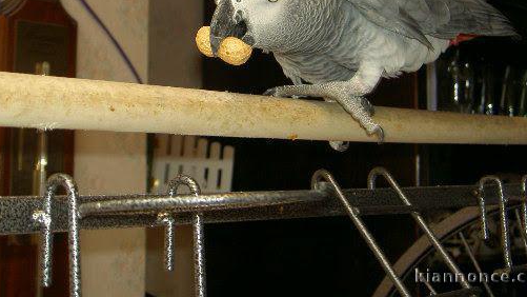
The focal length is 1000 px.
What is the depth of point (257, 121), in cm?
66.6
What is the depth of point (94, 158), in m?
1.089
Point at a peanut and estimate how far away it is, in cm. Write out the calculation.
Location: (226, 47)
Endpoints: (195, 37), (249, 56)
Size in pixels = sqrt((249 - 195)^2 + (56 - 37)^2) = 57 px
Physical size ≈ 4.2 cm
Depth = focal length * physical size / size in pixels = 1000 * 4.2 / 57 = 73.7 cm
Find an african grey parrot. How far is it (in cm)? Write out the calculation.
Location: (349, 12)
Endpoints: (215, 12), (507, 20)
Size in pixels = sqrt((507 - 215)^2 + (20 - 12)^2) = 292 px
Physical size ≈ 25.5 cm
Depth = focal length * physical size / size in pixels = 1000 * 25.5 / 292 = 87.3 cm
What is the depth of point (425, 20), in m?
0.889
